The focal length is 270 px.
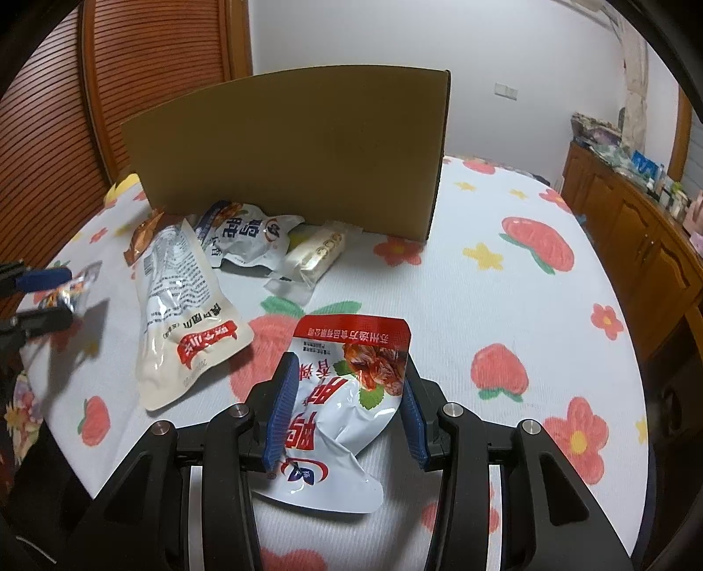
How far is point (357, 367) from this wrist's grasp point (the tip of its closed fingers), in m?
0.027

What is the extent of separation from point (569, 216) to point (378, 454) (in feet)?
1.052

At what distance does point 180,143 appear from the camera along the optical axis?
0.172 m

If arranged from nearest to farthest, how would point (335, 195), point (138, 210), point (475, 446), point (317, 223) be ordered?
point (475, 446), point (335, 195), point (317, 223), point (138, 210)

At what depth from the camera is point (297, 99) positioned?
132mm

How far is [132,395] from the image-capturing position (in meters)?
0.113

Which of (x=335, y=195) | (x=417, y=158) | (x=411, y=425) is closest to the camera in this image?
(x=411, y=425)

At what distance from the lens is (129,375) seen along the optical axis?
0.120 m

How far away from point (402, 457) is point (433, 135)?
164 millimetres

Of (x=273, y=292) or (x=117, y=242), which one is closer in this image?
(x=273, y=292)

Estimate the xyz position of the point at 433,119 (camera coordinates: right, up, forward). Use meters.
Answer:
(0.049, 0.095, 0.122)

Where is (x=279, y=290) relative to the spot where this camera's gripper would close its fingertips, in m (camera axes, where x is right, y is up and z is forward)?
(-0.042, 0.037, 0.035)

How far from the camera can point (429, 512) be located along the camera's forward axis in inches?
3.06

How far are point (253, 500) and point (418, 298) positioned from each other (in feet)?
0.450

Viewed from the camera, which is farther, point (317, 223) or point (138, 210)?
point (138, 210)

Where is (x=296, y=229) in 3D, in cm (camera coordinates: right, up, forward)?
(-3.7, 4.8, 20.5)

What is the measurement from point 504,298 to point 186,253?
21.9 centimetres

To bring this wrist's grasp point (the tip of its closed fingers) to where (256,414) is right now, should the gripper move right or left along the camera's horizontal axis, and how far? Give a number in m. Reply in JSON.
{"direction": "left", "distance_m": 0.029}

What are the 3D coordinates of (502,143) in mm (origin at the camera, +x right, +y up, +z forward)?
(1157, 1086, 1521)

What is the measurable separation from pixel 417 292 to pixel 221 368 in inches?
4.71

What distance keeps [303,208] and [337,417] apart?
0.154 meters

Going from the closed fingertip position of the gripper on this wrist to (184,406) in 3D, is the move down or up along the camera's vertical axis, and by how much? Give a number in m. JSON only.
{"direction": "down", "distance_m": 0.023}

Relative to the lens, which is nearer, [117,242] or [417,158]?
[417,158]

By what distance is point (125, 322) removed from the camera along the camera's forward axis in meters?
0.148

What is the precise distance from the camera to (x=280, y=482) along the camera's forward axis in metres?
0.079

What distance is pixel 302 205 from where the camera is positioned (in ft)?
0.640

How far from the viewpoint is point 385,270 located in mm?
173
